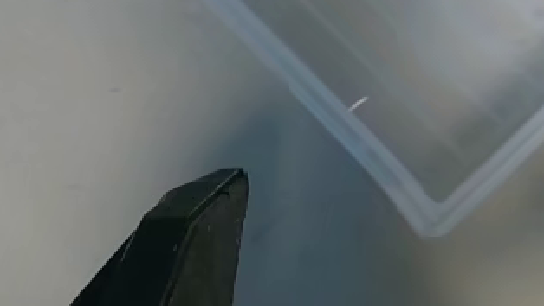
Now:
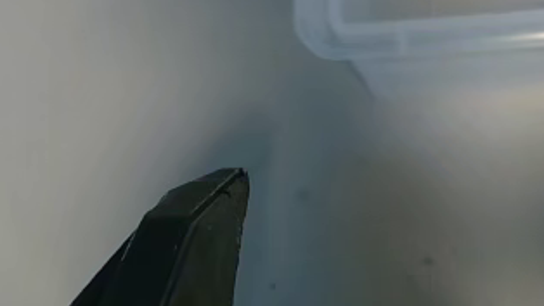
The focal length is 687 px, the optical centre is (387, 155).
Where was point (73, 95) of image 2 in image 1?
[99, 143]
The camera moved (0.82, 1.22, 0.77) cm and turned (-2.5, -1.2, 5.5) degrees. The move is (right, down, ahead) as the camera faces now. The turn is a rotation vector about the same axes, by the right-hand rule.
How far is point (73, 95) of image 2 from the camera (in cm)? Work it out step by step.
Match in image 1: (99, 143)
Lens distortion: small
Without the rotation = (99, 143) rotated by (2.5, 1.2, -5.5) degrees = (114, 140)
Disparity in y = 140 - 95 = 45 px
Pixels from centre = 140 - 155 = -15 px
Depth = (focal length * move down - pixels from centre * move ahead) / disparity = (687 * 1.22 - (-15) * 0.77) / 45 = (838.14 - (-11.55)) / 45 = 849.69 / 45 = 18.9 cm
